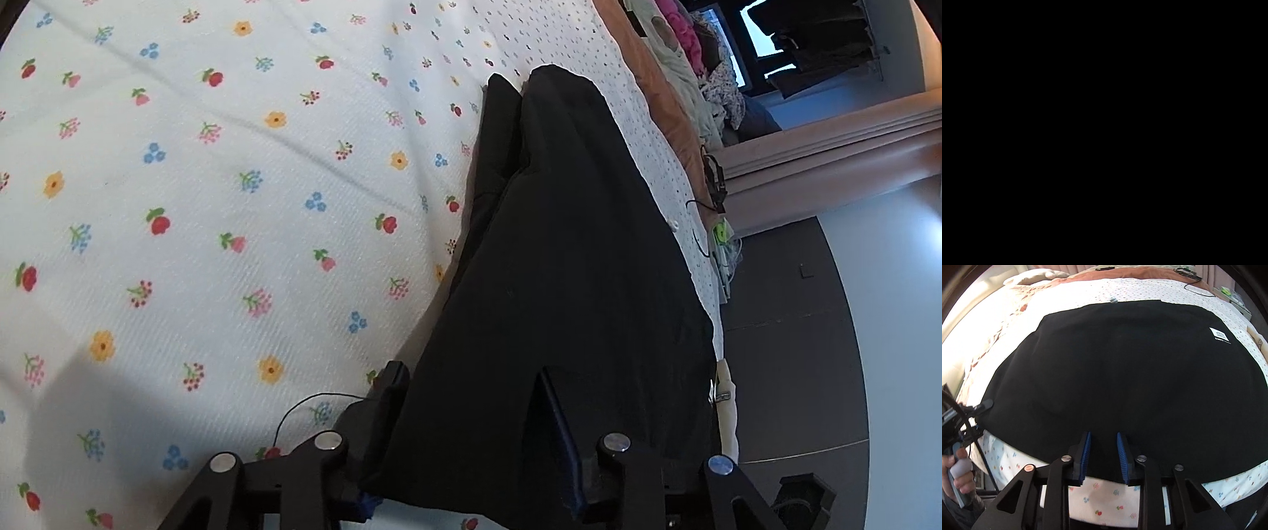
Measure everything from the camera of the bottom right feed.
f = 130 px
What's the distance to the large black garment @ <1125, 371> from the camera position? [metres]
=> Roughly 0.138 metres
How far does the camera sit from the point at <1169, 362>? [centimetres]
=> Roughly 12.9 centimetres
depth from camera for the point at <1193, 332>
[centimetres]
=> Roughly 13.8 centimetres
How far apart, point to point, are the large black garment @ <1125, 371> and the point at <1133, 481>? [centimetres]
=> Roughly 11.0 centimetres
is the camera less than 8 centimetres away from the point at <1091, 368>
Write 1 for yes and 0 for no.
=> 0
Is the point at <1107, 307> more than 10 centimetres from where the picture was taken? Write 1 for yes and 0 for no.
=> 1
